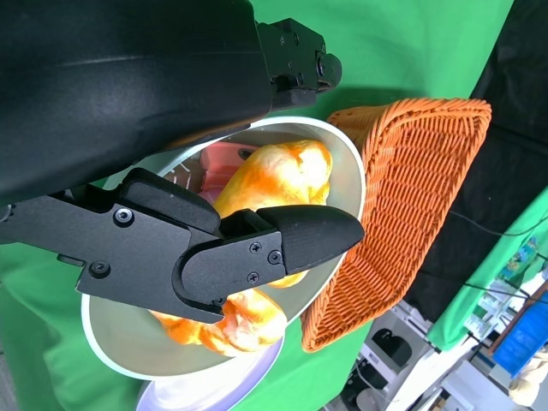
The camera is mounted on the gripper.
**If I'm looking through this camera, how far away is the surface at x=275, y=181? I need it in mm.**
196

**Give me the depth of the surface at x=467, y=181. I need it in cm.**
84.3

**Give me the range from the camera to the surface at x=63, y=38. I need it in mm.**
58

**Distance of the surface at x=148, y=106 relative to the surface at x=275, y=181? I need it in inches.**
5.0

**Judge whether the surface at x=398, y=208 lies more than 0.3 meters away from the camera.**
Yes

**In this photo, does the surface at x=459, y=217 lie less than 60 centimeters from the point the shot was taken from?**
No

